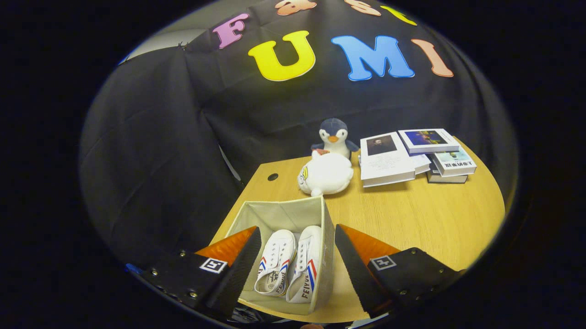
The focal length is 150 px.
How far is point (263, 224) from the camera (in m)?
0.37
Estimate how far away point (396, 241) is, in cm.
26.9
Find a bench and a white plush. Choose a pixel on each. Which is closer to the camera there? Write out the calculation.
Bench: at (412, 220), depth ≈ 29.2 cm
White plush: at (326, 174), depth ≈ 45.8 cm
Comparison: 29.2 < 45.8
Closer: bench
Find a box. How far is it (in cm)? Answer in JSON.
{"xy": [279, 214], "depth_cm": 33.8}
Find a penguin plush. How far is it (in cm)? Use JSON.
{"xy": [333, 135], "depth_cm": 50.4}
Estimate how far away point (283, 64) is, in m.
0.57
